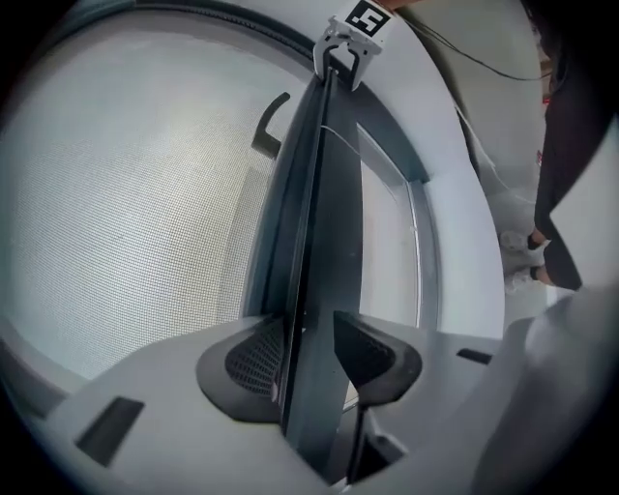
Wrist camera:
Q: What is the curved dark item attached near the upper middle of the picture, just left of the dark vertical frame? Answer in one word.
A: Handle
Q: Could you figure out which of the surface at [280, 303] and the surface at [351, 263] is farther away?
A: the surface at [351, 263]
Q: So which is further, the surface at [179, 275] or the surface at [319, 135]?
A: the surface at [319, 135]
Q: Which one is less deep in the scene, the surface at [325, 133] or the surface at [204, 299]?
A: the surface at [204, 299]
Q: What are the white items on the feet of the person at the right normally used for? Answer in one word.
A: Walking
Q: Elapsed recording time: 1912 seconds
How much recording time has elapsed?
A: The elapsed recording time is 1912 seconds.
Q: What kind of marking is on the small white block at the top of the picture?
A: It has a black and white square marker pattern on it.
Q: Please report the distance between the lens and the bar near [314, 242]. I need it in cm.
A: about 13.4 cm
